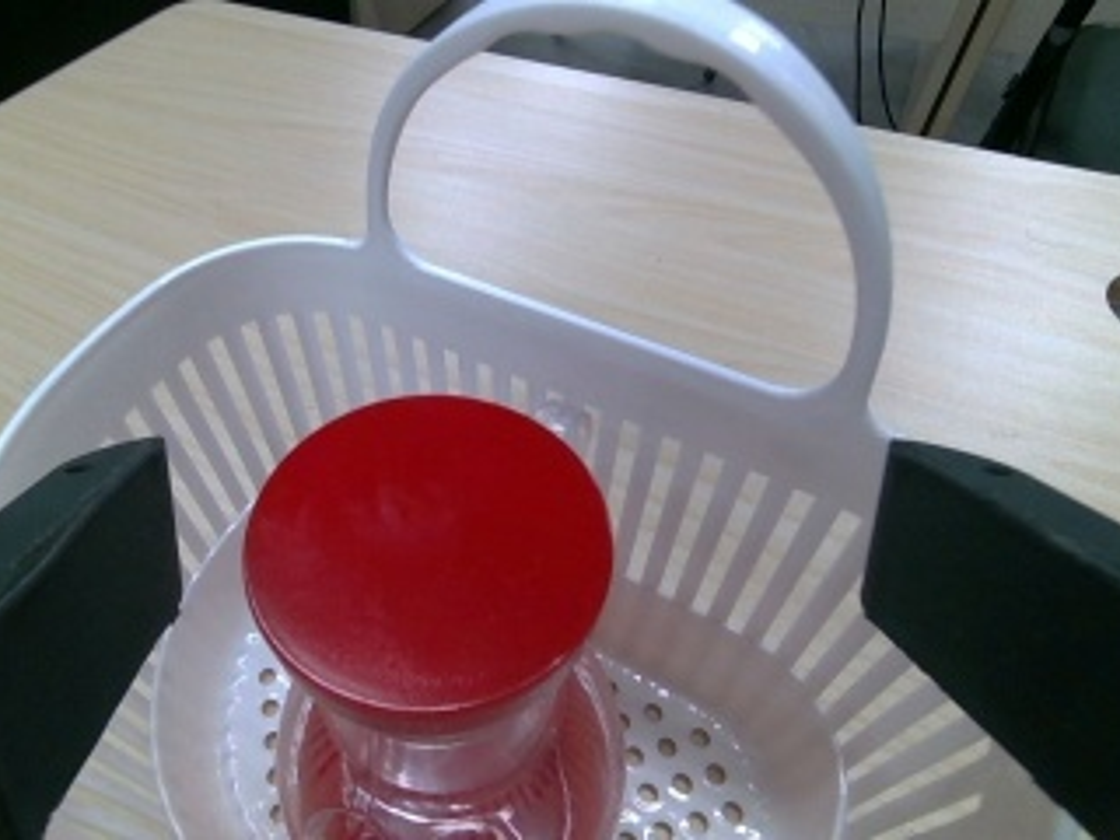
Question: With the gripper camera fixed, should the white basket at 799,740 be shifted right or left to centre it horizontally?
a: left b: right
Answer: a: left

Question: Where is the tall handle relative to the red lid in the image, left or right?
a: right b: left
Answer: a: right

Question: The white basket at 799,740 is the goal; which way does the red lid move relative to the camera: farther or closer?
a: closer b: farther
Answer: b: farther

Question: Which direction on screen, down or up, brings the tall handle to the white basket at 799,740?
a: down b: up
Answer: a: down

